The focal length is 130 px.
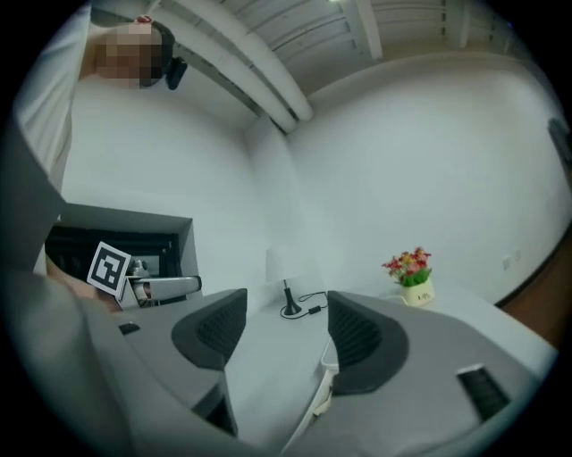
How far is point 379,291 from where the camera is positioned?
0.564m

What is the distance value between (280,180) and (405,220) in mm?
1042

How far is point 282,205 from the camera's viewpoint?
3.598ft

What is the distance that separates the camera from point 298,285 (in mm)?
955

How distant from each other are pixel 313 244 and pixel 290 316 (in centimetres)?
48.9

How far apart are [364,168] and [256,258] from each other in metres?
1.109

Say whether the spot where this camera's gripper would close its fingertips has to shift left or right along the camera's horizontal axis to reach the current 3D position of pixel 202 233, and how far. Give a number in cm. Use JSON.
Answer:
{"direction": "left", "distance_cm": 46.3}

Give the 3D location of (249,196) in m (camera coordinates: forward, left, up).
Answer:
(1.145, 0.329, 0.258)

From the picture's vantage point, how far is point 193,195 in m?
0.700

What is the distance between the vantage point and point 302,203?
1.038 metres

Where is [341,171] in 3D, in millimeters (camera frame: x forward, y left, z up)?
(1054, -466, 464)

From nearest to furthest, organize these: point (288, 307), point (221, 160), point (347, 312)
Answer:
1. point (347, 312)
2. point (288, 307)
3. point (221, 160)

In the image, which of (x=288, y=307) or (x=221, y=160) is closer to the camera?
(x=288, y=307)

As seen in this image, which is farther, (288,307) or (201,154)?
(201,154)

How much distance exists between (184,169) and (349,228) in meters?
1.245

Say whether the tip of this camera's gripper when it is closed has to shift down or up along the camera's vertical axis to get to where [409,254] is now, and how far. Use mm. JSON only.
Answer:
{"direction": "down", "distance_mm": 54}

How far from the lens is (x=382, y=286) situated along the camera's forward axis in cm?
59.4

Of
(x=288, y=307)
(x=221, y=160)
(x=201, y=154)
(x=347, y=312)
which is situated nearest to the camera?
(x=347, y=312)

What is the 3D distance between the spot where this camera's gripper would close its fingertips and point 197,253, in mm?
680

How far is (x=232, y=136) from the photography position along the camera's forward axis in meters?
1.254

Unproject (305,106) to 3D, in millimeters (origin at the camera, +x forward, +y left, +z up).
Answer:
(1085, -182, 1207)

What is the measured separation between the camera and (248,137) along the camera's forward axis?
1.400 metres

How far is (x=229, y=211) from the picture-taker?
896 millimetres

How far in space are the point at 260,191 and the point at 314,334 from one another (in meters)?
1.152

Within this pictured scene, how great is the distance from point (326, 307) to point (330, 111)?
1.713m

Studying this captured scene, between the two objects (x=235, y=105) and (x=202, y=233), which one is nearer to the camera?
(x=202, y=233)

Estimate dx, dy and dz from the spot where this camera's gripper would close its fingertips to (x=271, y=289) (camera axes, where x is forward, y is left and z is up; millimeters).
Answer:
(847, 113, -428)
